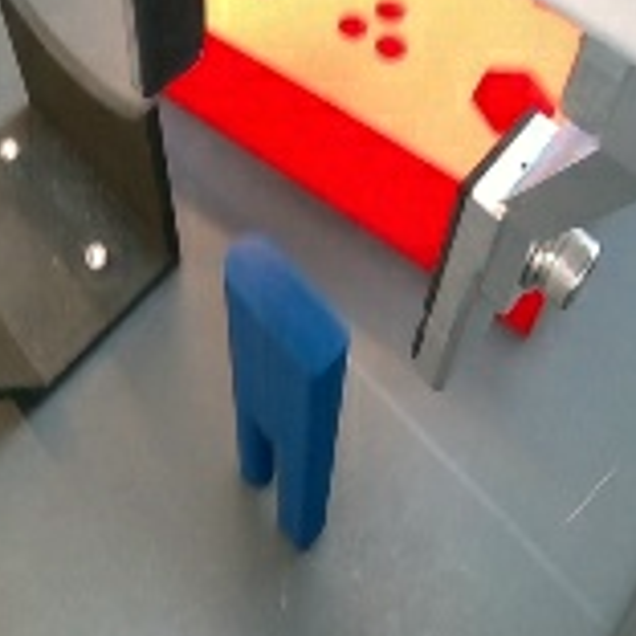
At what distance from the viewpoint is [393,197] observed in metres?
0.289

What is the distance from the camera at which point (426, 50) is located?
0.295 meters

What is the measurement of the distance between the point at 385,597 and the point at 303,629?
0.104 feet

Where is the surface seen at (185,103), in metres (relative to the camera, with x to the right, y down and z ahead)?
(-0.072, -0.087, 0.340)

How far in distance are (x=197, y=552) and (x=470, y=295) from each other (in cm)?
16.2

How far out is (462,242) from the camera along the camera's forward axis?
4.43 inches

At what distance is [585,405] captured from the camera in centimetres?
27.9

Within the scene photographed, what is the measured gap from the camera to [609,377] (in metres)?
0.286

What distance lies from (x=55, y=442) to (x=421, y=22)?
0.218 metres

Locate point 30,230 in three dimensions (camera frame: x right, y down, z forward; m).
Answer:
(-0.138, -0.032, 0.295)

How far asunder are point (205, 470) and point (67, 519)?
0.186 feet

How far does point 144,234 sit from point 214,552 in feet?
0.388

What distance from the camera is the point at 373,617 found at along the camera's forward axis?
23.6cm

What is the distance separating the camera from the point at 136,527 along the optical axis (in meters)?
0.245

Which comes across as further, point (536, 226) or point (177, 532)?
point (177, 532)

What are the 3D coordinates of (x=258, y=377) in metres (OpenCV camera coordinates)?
(-0.018, 0.013, 0.189)

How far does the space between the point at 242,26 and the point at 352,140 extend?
0.224ft

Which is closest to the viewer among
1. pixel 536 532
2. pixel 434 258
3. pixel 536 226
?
pixel 536 226

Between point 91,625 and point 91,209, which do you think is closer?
point 91,625

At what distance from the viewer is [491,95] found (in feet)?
0.964

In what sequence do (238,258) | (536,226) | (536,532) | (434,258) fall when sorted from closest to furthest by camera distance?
1. (536,226)
2. (238,258)
3. (536,532)
4. (434,258)

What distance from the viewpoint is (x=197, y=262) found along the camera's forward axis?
30.0 cm

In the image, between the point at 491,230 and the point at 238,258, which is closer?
the point at 491,230
